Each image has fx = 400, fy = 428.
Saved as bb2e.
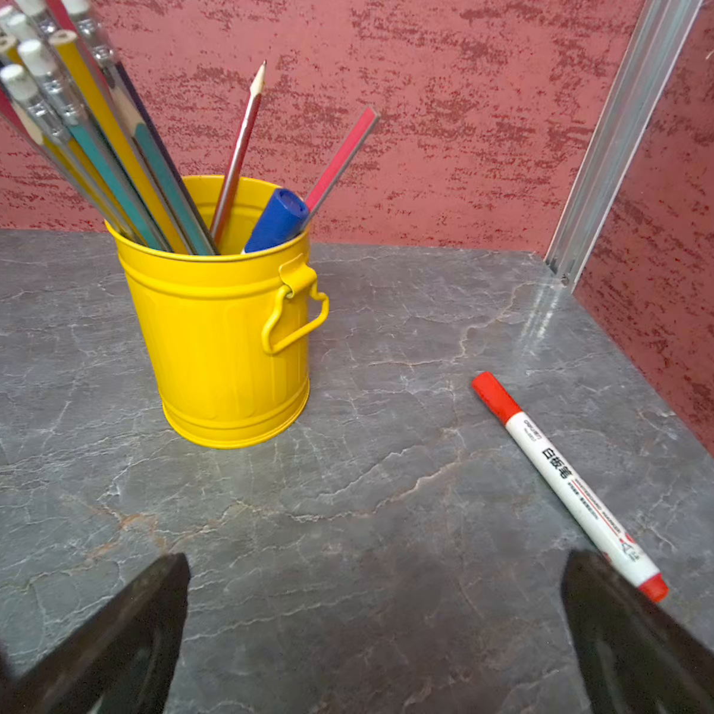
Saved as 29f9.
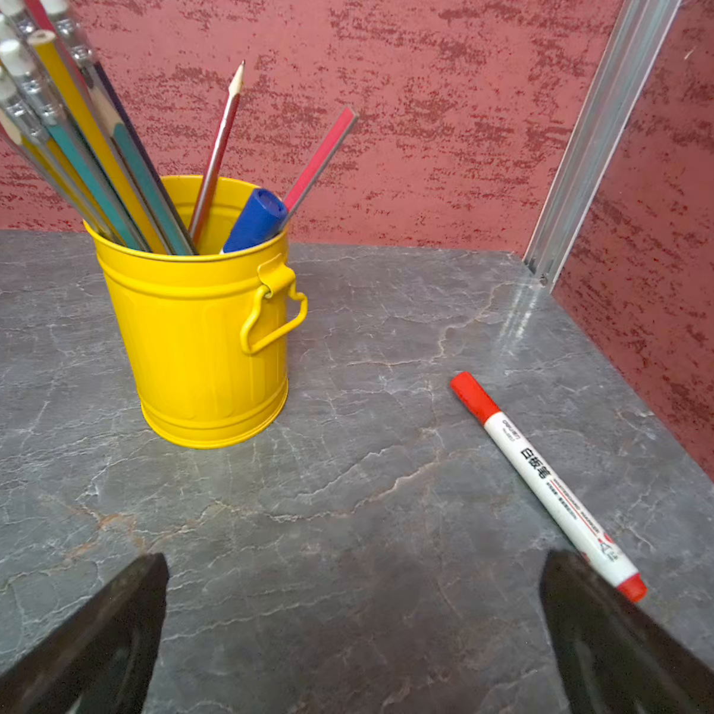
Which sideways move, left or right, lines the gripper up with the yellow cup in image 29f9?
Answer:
Left
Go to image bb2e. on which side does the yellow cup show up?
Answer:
Left
